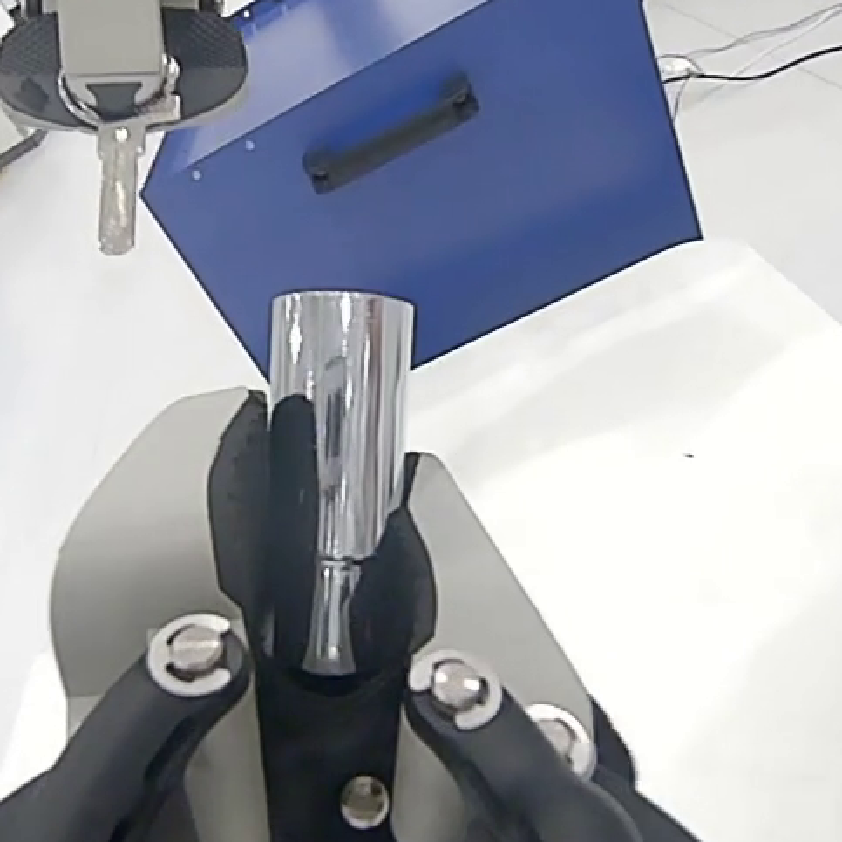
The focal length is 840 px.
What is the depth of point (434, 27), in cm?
61.4
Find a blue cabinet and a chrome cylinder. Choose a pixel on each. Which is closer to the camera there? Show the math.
Blue cabinet: pixel (454, 119), depth ≈ 62.7 cm
Chrome cylinder: pixel (340, 398), depth ≈ 10.8 cm
Comparison: 10.8 < 62.7
Answer: chrome cylinder
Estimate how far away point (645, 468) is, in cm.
50.7
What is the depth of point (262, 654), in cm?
10.4
